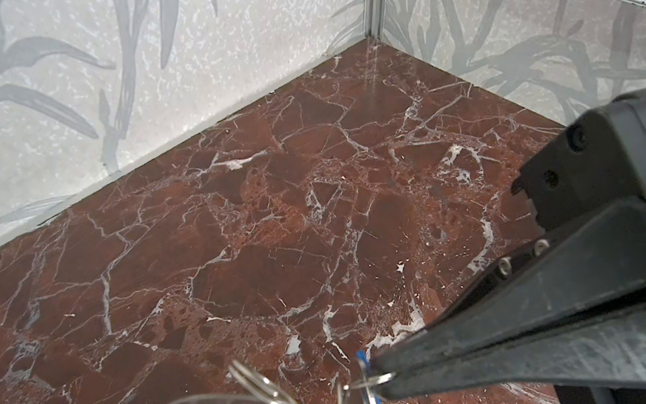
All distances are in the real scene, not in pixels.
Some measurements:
Q1. How distant is the point at x=645, y=134 from the point at x=56, y=363? Use a full sentence.
A1. Going straight from the point at x=56, y=363 to the point at x=645, y=134 covers 504 mm.

Q2. which of the point at x=202, y=86 and the point at x=96, y=214 does the camera see from farther away
Use a full sentence.
A2. When the point at x=202, y=86 and the point at x=96, y=214 are compared by camera distance, the farther is the point at x=202, y=86.

Q3. How far away does the point at x=3, y=326 sit from the point where this was shot? Use a full sentence.
A3. The point at x=3, y=326 is at a depth of 430 mm.

Q4. Please give distance of the point at x=67, y=252 from the point at x=37, y=252. Use a full sentence.
A4. The distance from the point at x=67, y=252 to the point at x=37, y=252 is 38 mm.

Q5. Depth estimate for the point at x=56, y=363, please. Use a full sentence.
A5. The camera's distance to the point at x=56, y=363 comes out to 399 mm.

Q6. What is the distance between the point at x=96, y=214 and the point at x=202, y=86, measured point to point? Use a full sentence.
A6. The point at x=96, y=214 and the point at x=202, y=86 sit about 260 mm from each other.

